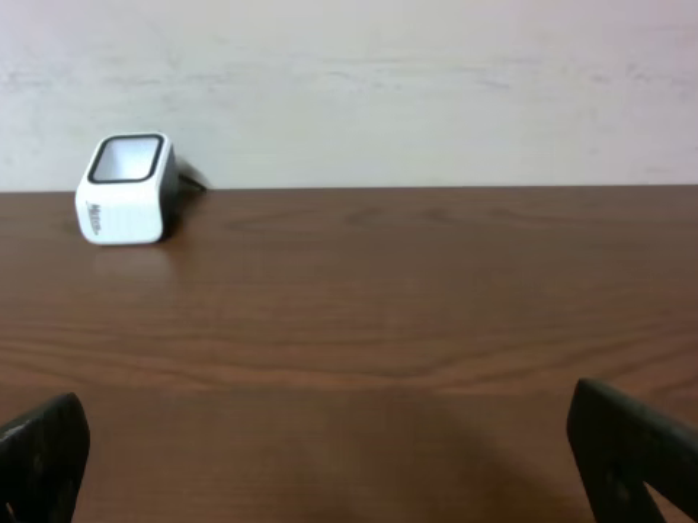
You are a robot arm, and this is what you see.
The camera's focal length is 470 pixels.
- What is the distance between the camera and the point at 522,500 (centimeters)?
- About 25.3 cm.
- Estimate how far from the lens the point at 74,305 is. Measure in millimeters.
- Roughly 399 mm from the viewpoint.
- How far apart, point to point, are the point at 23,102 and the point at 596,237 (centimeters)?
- Close to 67.5 cm.
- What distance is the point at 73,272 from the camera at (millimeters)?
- It's about 445 mm away.
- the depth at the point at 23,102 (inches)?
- About 21.6 in.
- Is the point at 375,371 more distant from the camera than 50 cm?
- No.
